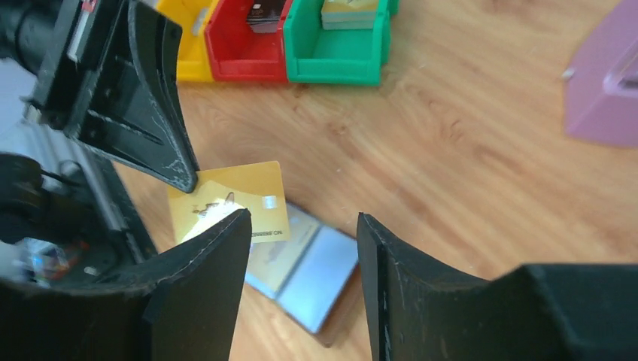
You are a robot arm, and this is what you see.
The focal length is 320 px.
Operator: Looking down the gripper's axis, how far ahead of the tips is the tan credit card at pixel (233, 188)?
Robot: ~5.4 cm
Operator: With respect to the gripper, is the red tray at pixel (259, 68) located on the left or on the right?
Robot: left
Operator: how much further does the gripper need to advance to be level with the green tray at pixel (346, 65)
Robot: ~27.5 cm
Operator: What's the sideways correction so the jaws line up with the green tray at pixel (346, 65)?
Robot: 4.2 cm to the right
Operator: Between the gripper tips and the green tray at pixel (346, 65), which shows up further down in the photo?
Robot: the gripper tips
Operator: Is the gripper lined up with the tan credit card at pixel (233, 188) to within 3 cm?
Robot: nope
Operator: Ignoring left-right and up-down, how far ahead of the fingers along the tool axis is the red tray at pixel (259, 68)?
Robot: ~31.2 cm
